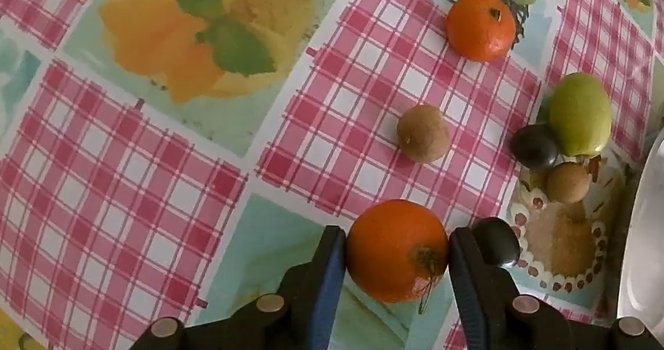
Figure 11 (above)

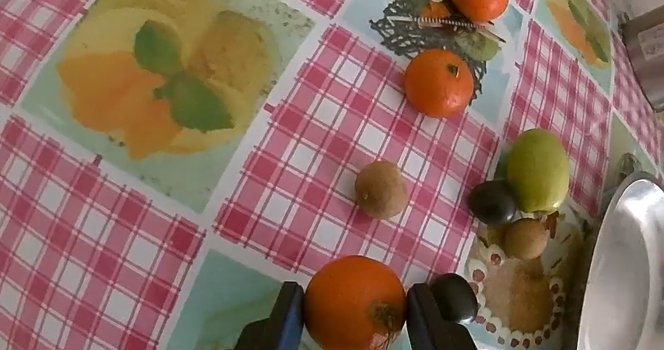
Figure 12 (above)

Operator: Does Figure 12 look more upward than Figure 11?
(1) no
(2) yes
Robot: (2) yes
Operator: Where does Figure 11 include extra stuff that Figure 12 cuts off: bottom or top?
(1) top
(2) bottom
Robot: (2) bottom
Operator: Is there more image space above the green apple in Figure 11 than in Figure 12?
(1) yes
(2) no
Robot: (2) no
